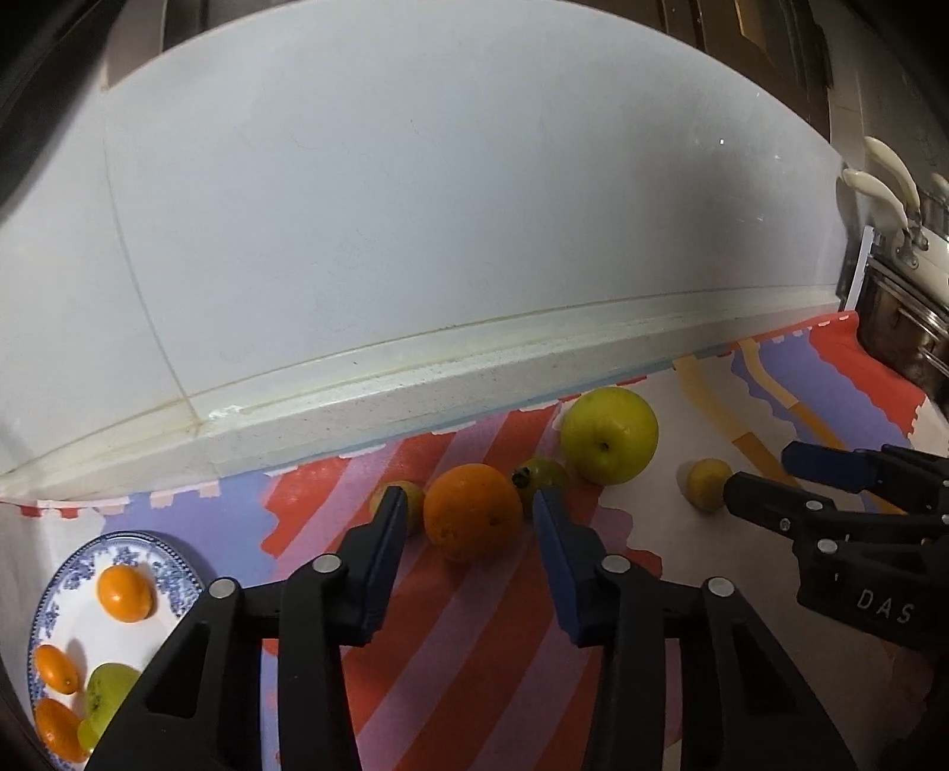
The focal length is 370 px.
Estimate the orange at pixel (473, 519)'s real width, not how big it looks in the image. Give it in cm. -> Best guess: 4.0 cm.
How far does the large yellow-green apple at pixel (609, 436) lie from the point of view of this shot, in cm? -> Depth: 15.3 cm.
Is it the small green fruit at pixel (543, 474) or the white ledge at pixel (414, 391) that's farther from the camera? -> The white ledge, it's more distant.
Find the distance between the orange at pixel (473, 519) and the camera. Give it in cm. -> 13.2 cm from the camera.
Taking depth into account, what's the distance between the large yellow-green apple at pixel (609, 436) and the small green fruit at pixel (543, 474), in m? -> Estimated: 0.034 m.
